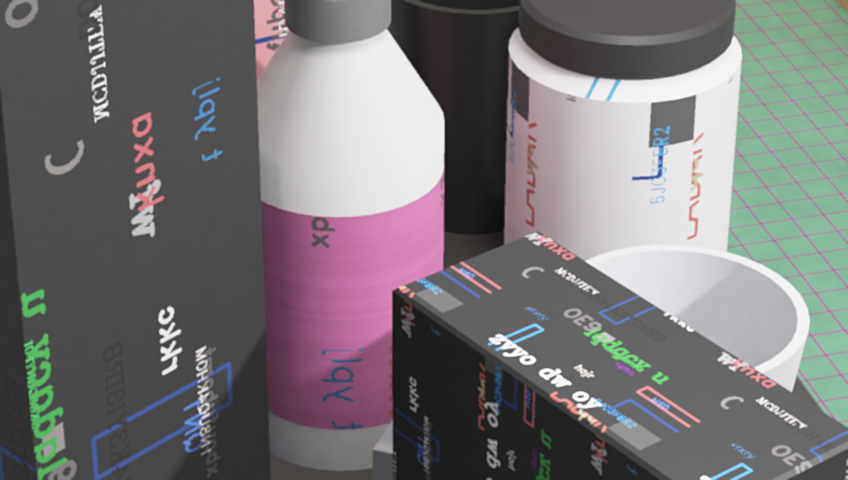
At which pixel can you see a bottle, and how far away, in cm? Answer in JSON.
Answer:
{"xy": [341, 223], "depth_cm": 70.1}

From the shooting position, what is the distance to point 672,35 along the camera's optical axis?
0.757 meters

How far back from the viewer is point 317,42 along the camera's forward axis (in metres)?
0.692

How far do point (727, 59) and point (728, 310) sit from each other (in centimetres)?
10.6

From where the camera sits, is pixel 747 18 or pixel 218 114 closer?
pixel 218 114

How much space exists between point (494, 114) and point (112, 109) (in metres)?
0.403

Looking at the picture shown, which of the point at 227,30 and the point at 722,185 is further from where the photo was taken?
the point at 722,185

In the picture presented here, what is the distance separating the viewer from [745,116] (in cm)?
259.8

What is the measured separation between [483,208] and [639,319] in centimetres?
38.7

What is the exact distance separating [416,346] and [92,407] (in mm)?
63

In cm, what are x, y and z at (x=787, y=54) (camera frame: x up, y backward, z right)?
(20.3, -272.1, 39.7)

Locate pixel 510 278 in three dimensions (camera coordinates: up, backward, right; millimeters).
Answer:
(-7, -484, 17)

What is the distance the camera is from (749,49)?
2.732 meters

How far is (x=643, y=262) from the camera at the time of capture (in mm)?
706

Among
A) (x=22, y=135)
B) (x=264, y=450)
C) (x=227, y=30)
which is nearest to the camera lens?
(x=22, y=135)

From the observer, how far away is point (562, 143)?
0.776 metres

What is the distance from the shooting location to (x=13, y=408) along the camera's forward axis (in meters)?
0.455

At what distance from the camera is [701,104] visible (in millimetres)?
770
